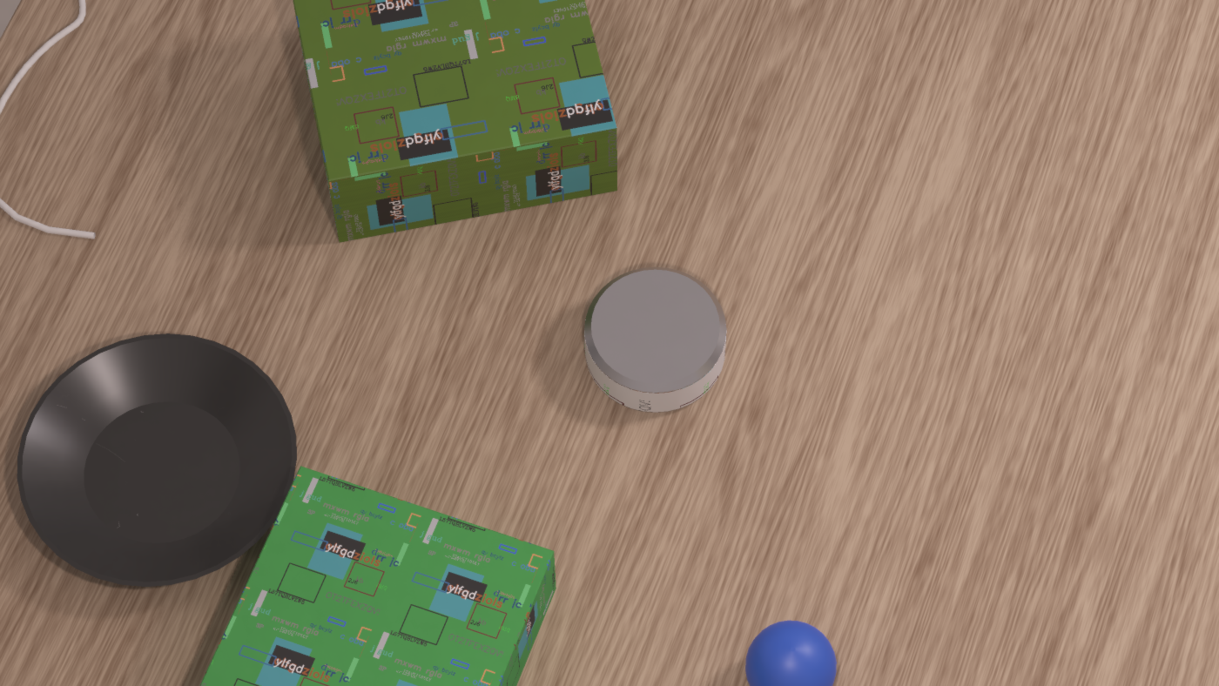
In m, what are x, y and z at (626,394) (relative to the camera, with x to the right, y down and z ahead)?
(0.010, 0.031, 1.767)

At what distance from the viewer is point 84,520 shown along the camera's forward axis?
5.727 feet

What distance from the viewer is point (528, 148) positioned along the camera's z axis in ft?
5.867

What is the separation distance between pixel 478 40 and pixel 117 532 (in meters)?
0.370

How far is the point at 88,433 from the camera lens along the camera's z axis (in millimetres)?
1773

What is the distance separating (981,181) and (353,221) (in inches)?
15.44

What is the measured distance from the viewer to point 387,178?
5.856 feet

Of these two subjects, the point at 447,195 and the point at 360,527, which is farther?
the point at 447,195

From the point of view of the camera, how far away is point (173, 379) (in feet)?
5.858

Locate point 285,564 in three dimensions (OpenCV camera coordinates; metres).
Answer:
(-0.183, 0.125, 1.679)

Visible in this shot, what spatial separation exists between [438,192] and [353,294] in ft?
0.270

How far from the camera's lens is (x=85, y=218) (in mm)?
1849

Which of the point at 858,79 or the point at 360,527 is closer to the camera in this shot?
the point at 360,527

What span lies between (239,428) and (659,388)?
253mm

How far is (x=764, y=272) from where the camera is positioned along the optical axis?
5.999 feet

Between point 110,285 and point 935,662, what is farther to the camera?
point 110,285

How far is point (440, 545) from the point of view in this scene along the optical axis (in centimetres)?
168.4

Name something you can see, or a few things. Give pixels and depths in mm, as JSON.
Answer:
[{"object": "plate", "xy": [157, 460], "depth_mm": 1768}, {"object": "can", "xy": [655, 339], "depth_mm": 1768}]
